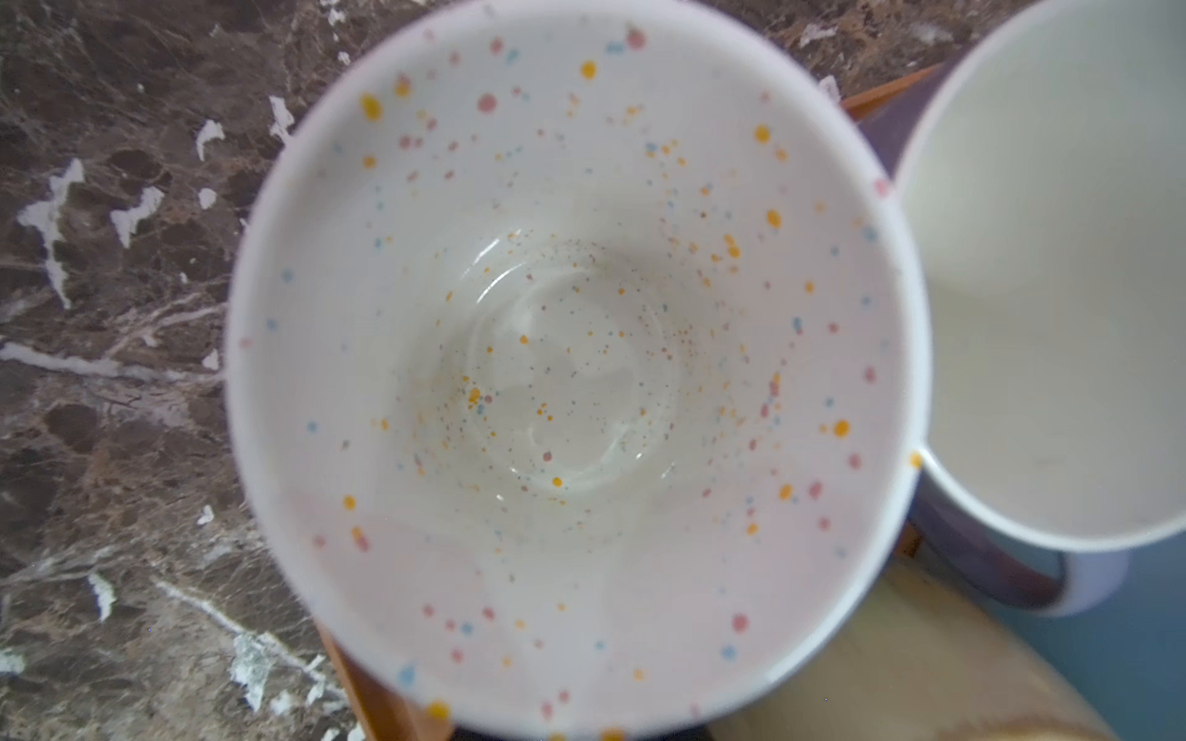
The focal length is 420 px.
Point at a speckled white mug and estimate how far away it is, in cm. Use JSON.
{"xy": [578, 361], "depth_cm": 13.8}
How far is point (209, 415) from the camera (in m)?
0.147
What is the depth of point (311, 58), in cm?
13.9
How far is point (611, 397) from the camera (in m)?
0.138
